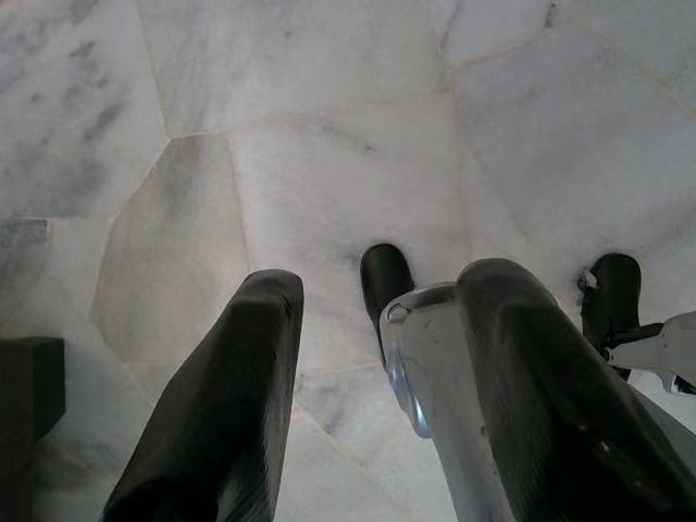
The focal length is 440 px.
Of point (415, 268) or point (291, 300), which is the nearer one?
point (291, 300)

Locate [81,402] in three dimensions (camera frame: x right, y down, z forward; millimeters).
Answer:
(-410, 217, 665)

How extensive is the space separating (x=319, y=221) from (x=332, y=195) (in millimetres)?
41

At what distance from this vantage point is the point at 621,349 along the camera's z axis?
0.554 metres

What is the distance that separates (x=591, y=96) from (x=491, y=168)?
16.7 cm

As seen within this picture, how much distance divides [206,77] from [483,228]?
1.460 ft

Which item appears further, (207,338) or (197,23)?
(197,23)

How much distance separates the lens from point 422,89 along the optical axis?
609 millimetres

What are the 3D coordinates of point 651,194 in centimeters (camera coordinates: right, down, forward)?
(41.9, -9.2, 60.8)

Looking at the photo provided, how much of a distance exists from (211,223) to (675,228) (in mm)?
655

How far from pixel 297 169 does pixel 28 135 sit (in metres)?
0.396

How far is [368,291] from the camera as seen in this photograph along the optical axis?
61.1cm

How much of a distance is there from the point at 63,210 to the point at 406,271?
506 millimetres

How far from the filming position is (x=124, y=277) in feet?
2.119

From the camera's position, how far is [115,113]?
0.628m

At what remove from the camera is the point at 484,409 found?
8.6 cm

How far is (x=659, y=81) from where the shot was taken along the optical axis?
599 millimetres

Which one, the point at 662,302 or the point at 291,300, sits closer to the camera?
the point at 291,300

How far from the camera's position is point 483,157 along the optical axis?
61.3 centimetres

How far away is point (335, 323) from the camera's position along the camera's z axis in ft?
2.088

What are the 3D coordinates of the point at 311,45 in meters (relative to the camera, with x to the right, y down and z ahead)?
(-0.055, -0.299, 0.610)
